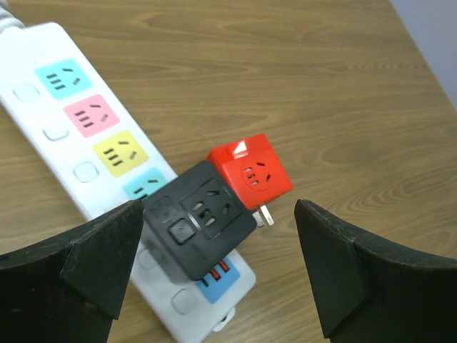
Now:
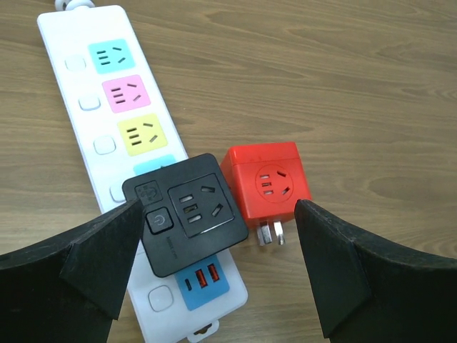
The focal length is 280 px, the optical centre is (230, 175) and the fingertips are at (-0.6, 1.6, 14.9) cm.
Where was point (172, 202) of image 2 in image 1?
[188, 212]
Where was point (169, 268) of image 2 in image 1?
[201, 271]
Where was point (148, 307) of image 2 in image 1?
[175, 312]
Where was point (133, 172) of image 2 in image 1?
[123, 192]
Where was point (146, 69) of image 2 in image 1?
[105, 87]
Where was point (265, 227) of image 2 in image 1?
[256, 213]
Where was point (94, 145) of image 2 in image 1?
[75, 174]
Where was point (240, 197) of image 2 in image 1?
[233, 192]
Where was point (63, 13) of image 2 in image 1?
out of view
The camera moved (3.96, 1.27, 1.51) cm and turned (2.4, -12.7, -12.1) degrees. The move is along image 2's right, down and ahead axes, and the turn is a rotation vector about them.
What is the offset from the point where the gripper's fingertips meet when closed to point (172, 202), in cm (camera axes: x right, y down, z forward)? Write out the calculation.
Match in image 1: (188, 212)
Lens distortion: small
With the camera's turn undone = (188, 212) rotated by (-2.4, 12.7, 12.1) degrees = (242, 220)
Shift in x = 242 − 172 = 70 px
Pixels from centre = 242 − 230 = 12 px
Depth = (focal length × move right − pixels from centre × move ahead) / shift = (280 × 3.96 − 12 × 1.51) / 70 = (1108.8 − 18.12) / 70 = 1090.68 / 70 = 15.6 cm
Right of the camera = (x − centre x) × depth / focal length = (172 − 230) × 15.6 / 280 = -3.2 cm
Down from the camera = (y − centre y) × depth / focal length = (202 − 175) × 15.6 / 280 = 1.5 cm
From the fingertips = (right, down, depth) − fingertips = (-3.2, 1.5, 15.6) − (-0.6, 1.6, 14.9) = (-2.6, -0.1, 0.7) cm
Between the fingers? maybe
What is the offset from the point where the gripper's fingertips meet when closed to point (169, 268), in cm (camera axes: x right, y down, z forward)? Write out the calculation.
Match in image 1: (201, 271)
Lens distortion: small
With the camera's turn undone = (201, 271) rotated by (-2.4, 12.7, 12.1) degrees = (242, 282)
Shift in x = 242 − 169 = 73 px
Pixels from centre = 242 − 230 = 12 px
Depth = (focal length × move right − pixels from centre × move ahead) / shift = (280 × 3.96 − 12 × 1.51) / 73 = (1108.8 − 18.12) / 73 = 1090.68 / 73 = 14.9 cm
Right of the camera = (x − centre x) × depth / focal length = (169 − 230) × 14.9 / 280 = -3.2 cm
Down from the camera = (y − centre y) × depth / focal length = (268 − 175) × 14.9 / 280 = 4.9 cm
From the fingertips = (right, down, depth) − fingertips = (-3.2, 4.9, 14.9) − (-0.6, 1.6, 14.9) = (-2.6, 3.3, 0.0) cm
Between the fingers? no
